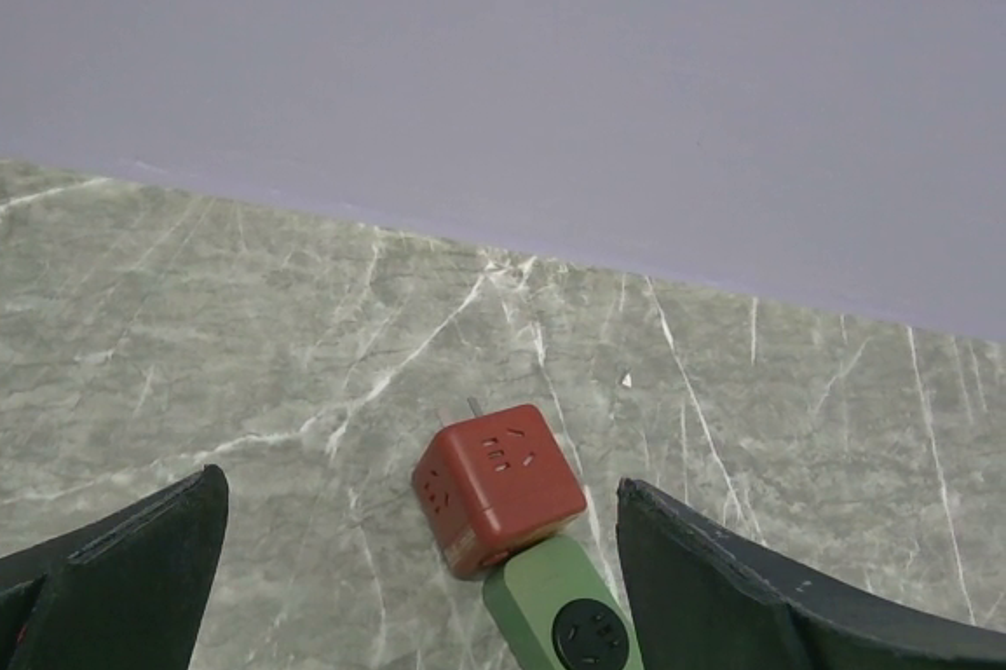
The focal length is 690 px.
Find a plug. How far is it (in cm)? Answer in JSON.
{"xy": [496, 487], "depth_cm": 29.6}
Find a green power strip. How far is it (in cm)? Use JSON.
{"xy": [530, 592], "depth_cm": 30.7}
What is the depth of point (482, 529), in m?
0.290
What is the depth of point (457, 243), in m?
0.441
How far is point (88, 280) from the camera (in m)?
0.352
